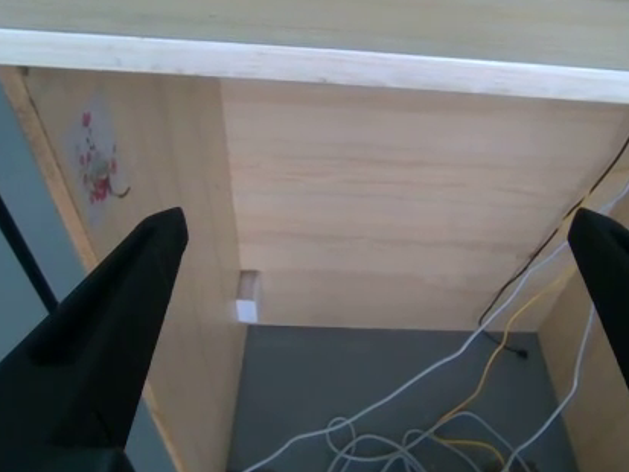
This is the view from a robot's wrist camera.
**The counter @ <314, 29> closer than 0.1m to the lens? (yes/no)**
No.

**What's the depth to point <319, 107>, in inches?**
32.6in.

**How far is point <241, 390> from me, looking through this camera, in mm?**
1143mm.

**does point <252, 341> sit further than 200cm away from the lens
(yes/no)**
No.

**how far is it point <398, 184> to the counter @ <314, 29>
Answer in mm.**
727mm.

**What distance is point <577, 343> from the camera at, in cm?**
106.0cm.

